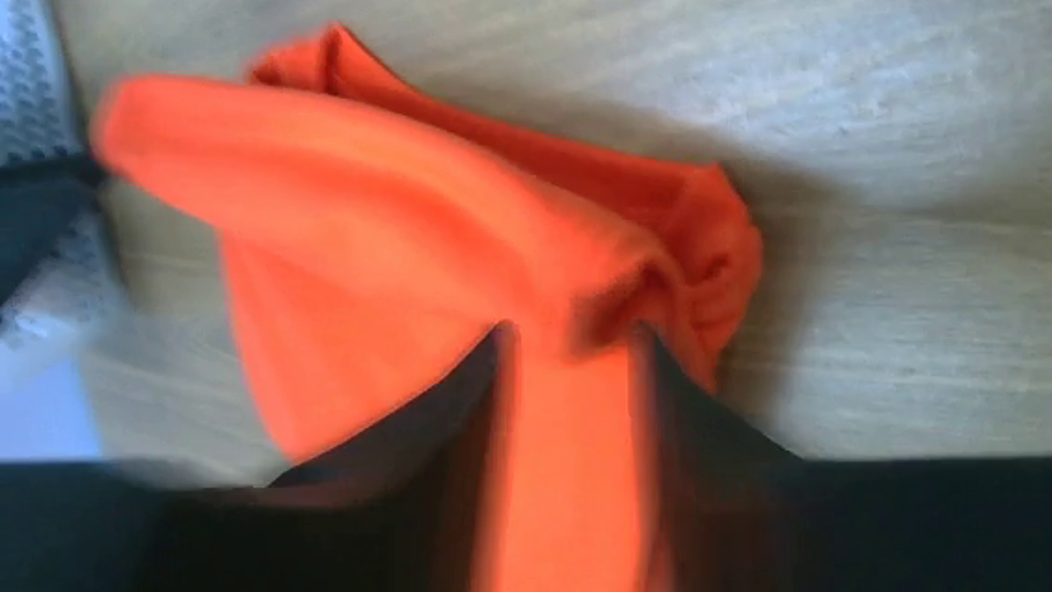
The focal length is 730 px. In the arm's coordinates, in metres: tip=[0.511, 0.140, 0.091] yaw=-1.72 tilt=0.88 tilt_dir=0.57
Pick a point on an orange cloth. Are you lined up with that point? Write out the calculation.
Orange cloth: at (391, 220)
Spot straight below the gripper: (661, 293)
Gap right in the picture ~ -0.081 m
Gap up in the picture ~ 0.010 m
Picture right, in the arm's axes = (cos(yaw), sin(yaw)) = (cos(-1.72), sin(-1.72)) = (-0.149, -0.989)
Picture up, in the arm's axes = (-sin(yaw), cos(yaw)) = (0.989, -0.149)
Move = gap right * picture right + gap up * picture up = -0.081 * (-0.149, -0.989) + 0.010 * (0.989, -0.149) = (0.022, 0.079) m
New position = tip + move = (0.511, 0.140) + (0.022, 0.079) = (0.533, 0.219) m
Length of the move = sqrt(0.022**2 + 0.079**2) = 0.082 m
Lined up (within 0.02 m)? 0.082 >= 0.02, so no
